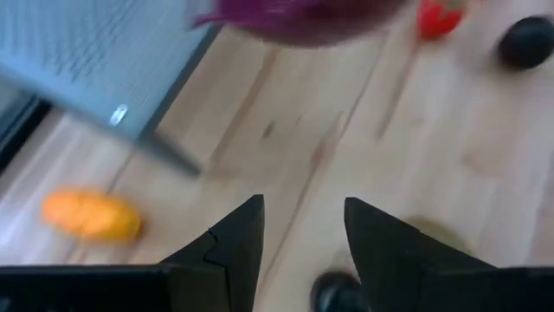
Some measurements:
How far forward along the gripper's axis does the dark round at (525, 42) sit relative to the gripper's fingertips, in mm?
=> About 241 mm.
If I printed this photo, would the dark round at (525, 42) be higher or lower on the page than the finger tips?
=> Higher.
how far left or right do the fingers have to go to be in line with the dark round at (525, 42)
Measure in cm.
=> 26.5 cm to the right.
